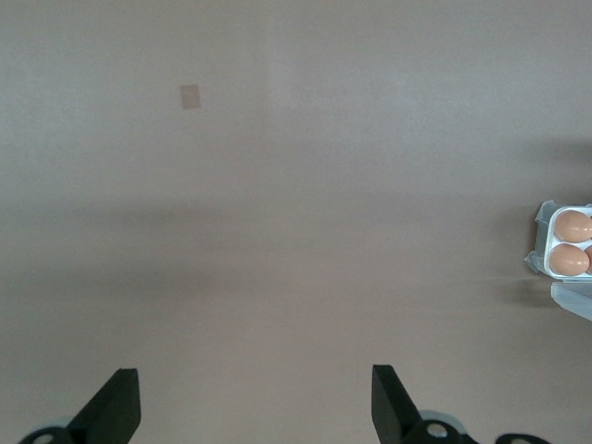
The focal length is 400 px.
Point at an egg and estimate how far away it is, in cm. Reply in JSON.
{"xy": [575, 226], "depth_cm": 49.7}
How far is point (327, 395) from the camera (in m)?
0.592
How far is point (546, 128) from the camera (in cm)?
52.0
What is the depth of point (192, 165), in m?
0.524
